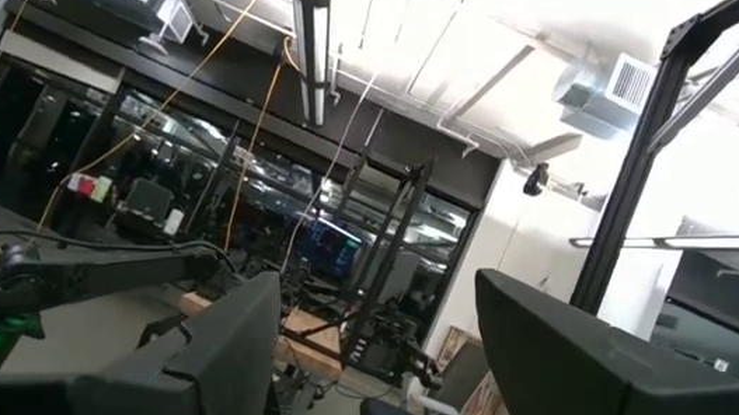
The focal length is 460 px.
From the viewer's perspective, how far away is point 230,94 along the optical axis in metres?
5.076

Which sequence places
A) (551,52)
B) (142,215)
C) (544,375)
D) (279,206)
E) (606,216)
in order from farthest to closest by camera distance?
1. (279,206)
2. (142,215)
3. (551,52)
4. (606,216)
5. (544,375)

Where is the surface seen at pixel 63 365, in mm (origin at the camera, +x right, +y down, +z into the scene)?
(-1818, 938, 2553)

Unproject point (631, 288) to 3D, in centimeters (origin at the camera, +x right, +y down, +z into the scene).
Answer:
(240.1, 74.3, 429.5)

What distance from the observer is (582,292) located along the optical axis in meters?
0.749

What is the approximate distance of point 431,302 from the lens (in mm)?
5097

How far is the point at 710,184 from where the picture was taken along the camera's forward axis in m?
3.496

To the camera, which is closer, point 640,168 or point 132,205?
point 640,168

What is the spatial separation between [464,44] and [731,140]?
1993 millimetres

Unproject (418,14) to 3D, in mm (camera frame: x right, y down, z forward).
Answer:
(362, -1445, 3445)

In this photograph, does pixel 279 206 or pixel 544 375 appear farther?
pixel 279 206

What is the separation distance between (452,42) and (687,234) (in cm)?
222.4

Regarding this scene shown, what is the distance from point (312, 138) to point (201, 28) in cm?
182.3

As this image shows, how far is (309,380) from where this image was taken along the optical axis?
6.505 feet

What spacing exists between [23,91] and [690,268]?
24.499 ft

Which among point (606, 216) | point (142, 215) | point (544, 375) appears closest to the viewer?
point (544, 375)

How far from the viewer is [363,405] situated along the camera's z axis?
8.446 ft

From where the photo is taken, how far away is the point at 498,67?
12.210 feet

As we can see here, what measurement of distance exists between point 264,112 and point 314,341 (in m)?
3.478

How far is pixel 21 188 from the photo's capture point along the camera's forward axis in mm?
4564

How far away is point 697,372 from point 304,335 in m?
2.211

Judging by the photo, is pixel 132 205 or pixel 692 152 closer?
pixel 692 152

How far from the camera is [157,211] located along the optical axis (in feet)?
14.024
